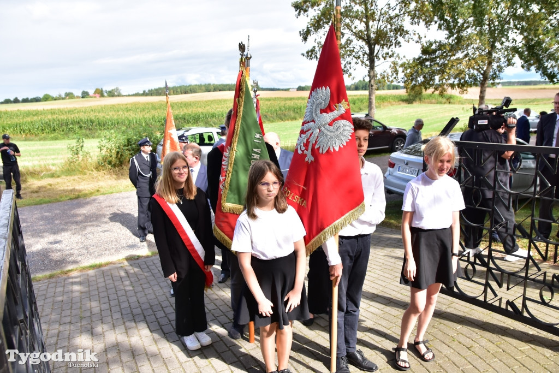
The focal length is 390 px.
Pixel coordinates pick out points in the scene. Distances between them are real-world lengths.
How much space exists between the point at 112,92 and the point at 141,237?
79.5 meters

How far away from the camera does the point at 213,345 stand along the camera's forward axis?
394 cm

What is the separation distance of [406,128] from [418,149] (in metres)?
22.8

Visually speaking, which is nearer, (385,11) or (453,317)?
(453,317)

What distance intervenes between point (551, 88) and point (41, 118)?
193ft

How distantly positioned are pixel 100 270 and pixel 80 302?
4.36ft

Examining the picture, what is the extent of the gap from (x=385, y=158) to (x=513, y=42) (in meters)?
6.81

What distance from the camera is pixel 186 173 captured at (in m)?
3.68

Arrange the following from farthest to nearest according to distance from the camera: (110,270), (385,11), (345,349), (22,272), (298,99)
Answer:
(298,99)
(385,11)
(110,270)
(345,349)
(22,272)

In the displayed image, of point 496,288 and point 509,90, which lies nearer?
point 496,288

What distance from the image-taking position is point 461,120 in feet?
102

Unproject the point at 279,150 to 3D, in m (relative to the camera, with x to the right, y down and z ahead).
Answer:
(0.00, -0.45, 4.93)

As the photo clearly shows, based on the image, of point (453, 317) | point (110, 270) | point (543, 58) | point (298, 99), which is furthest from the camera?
point (298, 99)

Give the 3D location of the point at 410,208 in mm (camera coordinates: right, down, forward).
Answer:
(1103, 188, 3293)

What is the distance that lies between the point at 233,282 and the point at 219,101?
50.0 meters

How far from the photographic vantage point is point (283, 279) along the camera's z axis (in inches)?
119

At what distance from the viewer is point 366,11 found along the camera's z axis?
17219 millimetres

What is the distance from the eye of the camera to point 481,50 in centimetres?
1714

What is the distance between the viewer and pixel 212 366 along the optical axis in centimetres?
357

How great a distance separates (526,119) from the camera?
11219mm

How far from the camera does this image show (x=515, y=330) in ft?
12.8

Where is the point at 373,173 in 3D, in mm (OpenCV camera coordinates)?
(804, -108, 3367)
